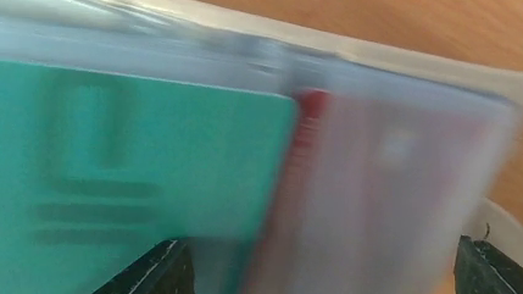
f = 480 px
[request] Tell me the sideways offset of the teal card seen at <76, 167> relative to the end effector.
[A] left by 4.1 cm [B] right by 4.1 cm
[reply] [A]
